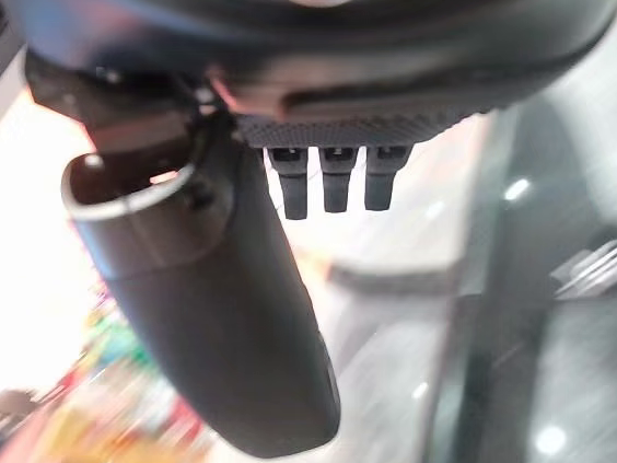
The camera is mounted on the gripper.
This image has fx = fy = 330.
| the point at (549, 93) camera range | 9 in. |
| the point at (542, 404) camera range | 6 in. |
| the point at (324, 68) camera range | 2 in. |
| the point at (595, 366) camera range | 6 in. |
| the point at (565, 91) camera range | 8 in. |
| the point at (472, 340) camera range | 7 in. |
